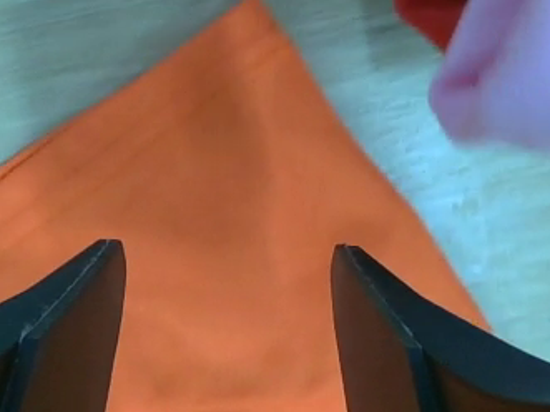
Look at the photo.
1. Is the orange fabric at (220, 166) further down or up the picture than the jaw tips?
up
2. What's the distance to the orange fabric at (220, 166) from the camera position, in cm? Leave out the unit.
19.3
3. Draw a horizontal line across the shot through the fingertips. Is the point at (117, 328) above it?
no
